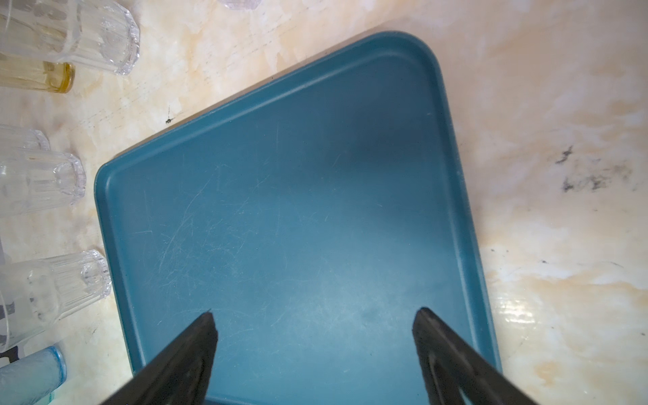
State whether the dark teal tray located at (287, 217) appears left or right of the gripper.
Left

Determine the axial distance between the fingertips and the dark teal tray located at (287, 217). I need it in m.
0.101 meters

